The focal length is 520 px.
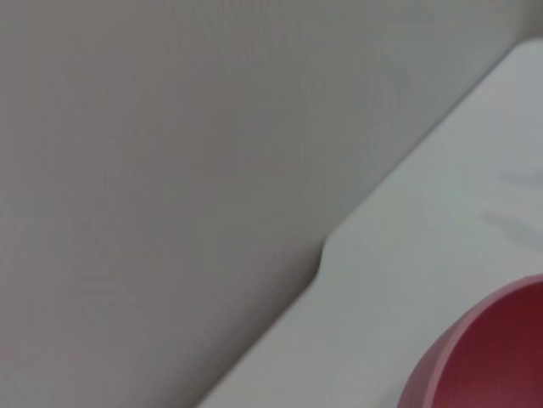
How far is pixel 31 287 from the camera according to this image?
11.98 inches

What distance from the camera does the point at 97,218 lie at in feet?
1.046

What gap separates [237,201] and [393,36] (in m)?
0.218

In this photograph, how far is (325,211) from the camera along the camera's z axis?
48.8 centimetres

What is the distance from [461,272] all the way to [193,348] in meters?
0.228

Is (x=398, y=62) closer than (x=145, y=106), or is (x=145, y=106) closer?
(x=145, y=106)

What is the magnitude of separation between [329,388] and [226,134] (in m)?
0.200

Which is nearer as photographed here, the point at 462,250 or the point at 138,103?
the point at 138,103

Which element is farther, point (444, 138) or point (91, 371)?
point (444, 138)

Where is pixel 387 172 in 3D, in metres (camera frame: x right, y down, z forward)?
(0.128, -0.035, 0.545)

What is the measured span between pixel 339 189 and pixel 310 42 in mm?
149

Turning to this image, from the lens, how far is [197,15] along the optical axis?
319 millimetres

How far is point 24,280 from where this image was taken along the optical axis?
29.9 centimetres

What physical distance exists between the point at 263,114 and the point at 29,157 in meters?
0.172

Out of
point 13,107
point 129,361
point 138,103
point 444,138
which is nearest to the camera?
point 13,107

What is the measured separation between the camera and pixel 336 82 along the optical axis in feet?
1.438

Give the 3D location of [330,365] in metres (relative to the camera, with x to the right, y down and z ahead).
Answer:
(0.049, 0.122, 0.397)

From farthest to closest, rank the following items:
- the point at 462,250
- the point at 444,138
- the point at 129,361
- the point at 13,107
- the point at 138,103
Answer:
the point at 444,138 > the point at 462,250 > the point at 129,361 > the point at 138,103 > the point at 13,107

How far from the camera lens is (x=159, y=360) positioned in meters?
0.398

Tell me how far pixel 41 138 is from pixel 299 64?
202 mm

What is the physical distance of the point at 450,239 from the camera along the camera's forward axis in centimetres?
46.0

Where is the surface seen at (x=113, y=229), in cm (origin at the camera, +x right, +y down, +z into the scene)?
(-9.7, 1.5, 32.9)

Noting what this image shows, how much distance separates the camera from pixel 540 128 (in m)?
0.536
